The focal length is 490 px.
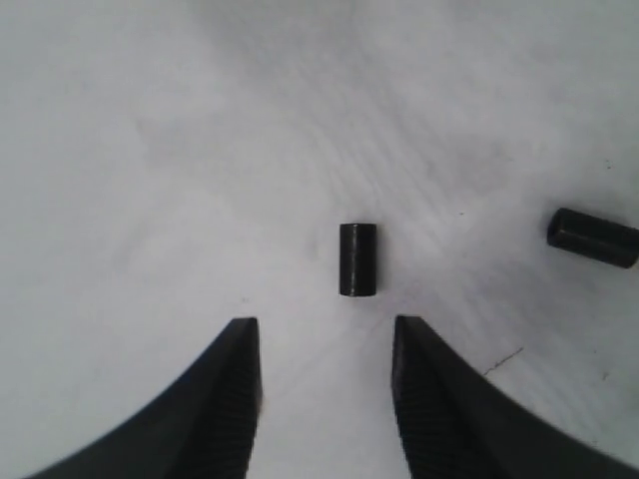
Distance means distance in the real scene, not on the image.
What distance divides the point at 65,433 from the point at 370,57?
252 mm

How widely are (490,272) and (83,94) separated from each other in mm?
230

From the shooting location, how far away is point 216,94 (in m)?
0.256

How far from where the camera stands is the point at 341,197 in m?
0.244

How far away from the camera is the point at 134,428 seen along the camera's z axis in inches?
2.84

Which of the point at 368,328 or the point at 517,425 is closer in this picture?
the point at 517,425

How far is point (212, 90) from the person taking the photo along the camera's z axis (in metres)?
0.257

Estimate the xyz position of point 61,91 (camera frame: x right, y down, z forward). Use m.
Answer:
(-0.140, -0.069, 0.270)

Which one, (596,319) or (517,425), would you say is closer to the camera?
(517,425)

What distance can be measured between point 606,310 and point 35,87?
0.311 meters

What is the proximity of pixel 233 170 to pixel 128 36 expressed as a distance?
0.305 ft

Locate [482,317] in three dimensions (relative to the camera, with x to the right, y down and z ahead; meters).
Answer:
(0.076, 0.047, 0.233)

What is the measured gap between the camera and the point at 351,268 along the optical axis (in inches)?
8.93

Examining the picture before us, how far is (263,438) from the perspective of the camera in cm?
24.7

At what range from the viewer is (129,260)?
0.857 ft

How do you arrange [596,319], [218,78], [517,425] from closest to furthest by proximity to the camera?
[517,425] → [596,319] → [218,78]

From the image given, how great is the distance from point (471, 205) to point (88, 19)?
22.4 cm

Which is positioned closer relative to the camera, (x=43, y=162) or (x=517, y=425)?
(x=517, y=425)

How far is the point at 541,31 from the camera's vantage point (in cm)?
23.1

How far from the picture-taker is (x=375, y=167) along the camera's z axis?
0.242 m

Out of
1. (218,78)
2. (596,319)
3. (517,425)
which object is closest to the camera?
(517,425)

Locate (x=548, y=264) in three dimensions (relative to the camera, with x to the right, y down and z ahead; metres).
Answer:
(0.105, 0.022, 0.229)

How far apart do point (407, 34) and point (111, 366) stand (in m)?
0.227
